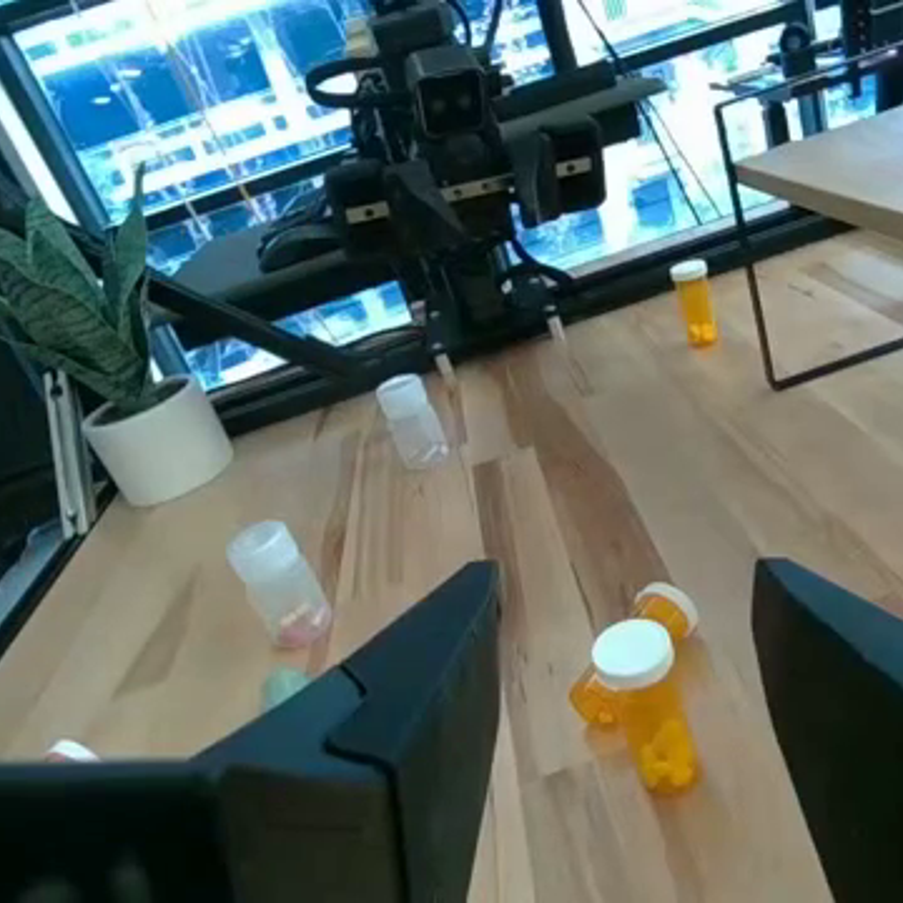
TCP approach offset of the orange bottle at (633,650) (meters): 0.131
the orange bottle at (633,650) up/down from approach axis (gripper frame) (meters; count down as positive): +0.098
